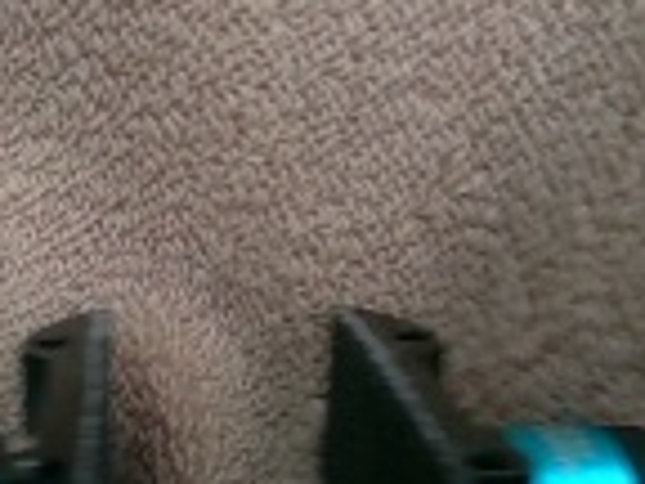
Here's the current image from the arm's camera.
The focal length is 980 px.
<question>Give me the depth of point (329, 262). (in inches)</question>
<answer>4.6 inches</answer>
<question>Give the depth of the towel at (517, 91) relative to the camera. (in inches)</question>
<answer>5.0 inches</answer>
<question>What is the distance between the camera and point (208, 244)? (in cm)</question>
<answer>11.6 centimetres</answer>
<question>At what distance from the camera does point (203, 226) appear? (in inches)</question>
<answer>4.6 inches</answer>
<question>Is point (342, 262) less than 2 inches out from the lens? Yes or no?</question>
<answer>No</answer>
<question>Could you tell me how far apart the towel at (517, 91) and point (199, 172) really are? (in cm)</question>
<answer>3.9 centimetres</answer>
